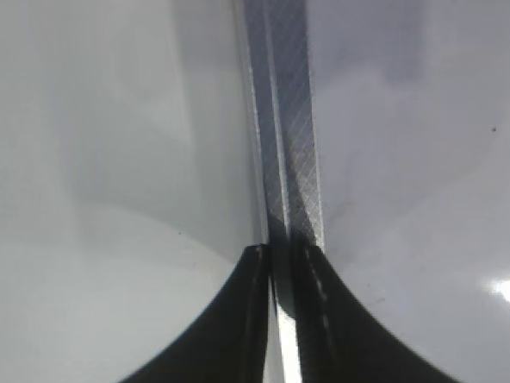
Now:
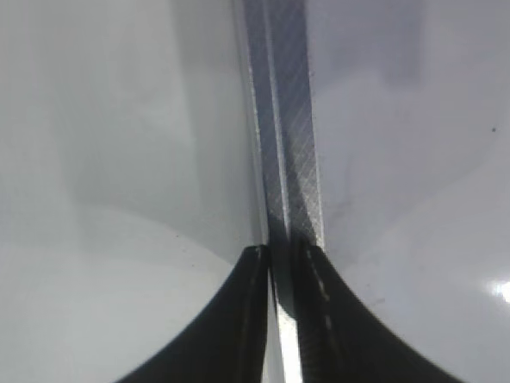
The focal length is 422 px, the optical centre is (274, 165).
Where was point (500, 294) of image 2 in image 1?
[500, 293]
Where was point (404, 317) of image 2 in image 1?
[404, 316]
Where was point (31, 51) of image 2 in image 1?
[32, 51]
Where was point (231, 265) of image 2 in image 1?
[232, 264]
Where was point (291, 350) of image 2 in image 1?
[292, 349]
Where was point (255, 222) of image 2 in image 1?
[256, 222]
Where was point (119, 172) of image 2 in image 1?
[120, 173]
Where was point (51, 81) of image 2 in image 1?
[52, 81]
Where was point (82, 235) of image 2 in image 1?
[83, 235]
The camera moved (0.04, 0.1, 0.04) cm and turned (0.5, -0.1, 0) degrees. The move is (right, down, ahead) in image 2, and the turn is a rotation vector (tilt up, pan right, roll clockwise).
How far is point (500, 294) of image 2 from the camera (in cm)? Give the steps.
Match in image 1: (500, 293)
Lens distortion: small
Without the rotation = (500, 293) rotated by (-0.5, 0.1, 0) degrees = (502, 297)
Parallax in y = 297 - 294 = 3 px, too small to triangulate
Depth ≈ 14.0 cm
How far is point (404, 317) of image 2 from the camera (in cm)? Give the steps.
Match in image 1: (404, 316)
Lens distortion: small
Without the rotation = (404, 316) rotated by (-0.5, 0.1, 0) degrees = (405, 320)
Parallax in y = 320 - 317 = 3 px, too small to triangulate
Depth ≈ 13.6 cm
